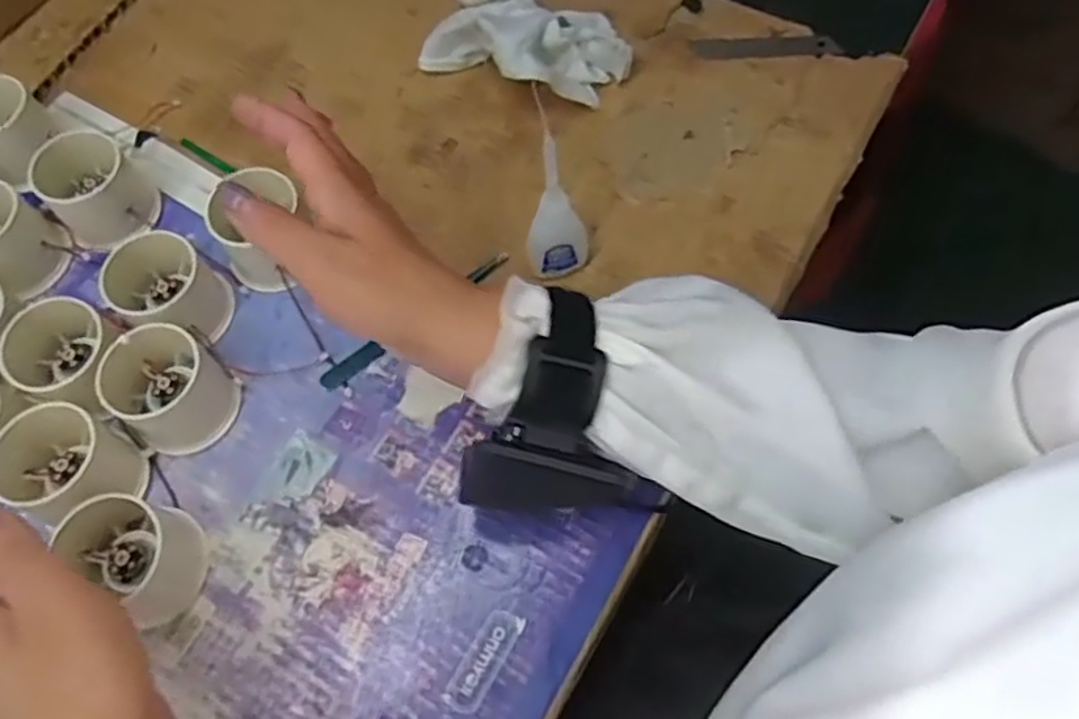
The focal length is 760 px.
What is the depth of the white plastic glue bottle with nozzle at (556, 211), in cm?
39.2
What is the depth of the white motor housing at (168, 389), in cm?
39.6
